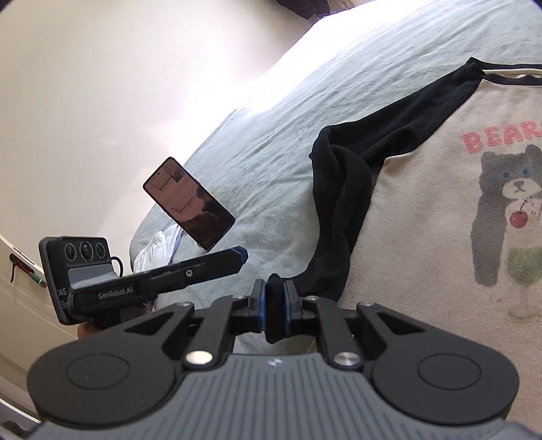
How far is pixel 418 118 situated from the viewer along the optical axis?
0.24 metres

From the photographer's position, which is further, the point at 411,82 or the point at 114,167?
the point at 114,167

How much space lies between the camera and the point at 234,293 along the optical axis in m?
0.30

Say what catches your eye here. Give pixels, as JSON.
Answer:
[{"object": "black sleeve cuff", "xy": [275, 306]}]

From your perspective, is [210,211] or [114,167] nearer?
[210,211]

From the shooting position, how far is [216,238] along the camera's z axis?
0.43m

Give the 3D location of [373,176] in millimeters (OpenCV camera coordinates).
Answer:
(104, -50, 246)

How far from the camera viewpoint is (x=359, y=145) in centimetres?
29.1

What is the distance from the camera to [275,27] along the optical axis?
172.3 cm

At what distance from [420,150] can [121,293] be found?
0.29 metres

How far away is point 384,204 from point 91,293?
0.859 feet

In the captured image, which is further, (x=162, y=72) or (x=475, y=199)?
(x=162, y=72)

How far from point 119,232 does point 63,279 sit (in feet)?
4.62

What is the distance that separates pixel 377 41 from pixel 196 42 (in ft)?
5.03

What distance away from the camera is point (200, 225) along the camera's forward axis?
42.0cm

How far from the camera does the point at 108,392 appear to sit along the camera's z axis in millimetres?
40

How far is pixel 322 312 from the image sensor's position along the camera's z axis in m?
0.09

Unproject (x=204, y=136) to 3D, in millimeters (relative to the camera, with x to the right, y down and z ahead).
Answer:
(-472, -602, 1612)
